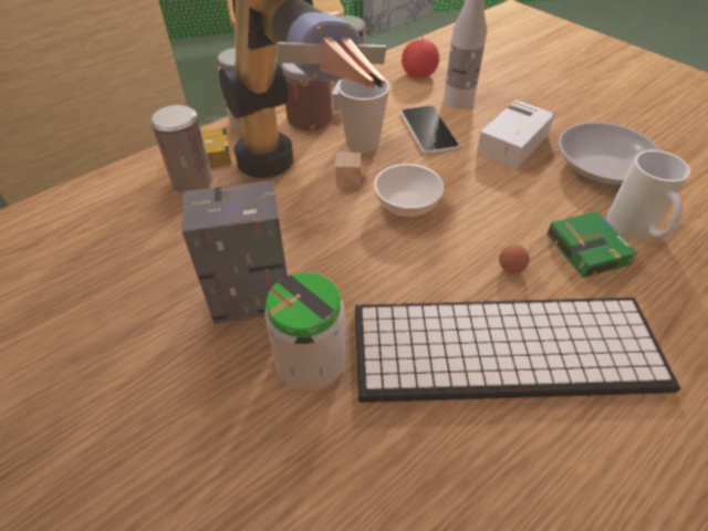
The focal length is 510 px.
Question: The spot at (626,461) vs the box at (514,134), which is nearer the lens?
Answer: the spot at (626,461)

Question: Tell me the distance from the viewpoint to the spot at (263,103). Roughly is fine.
Answer: ~757 millimeters

Question: Report the depth value at the phone at (429,129). Roughly is fine.
Answer: ~920 millimeters

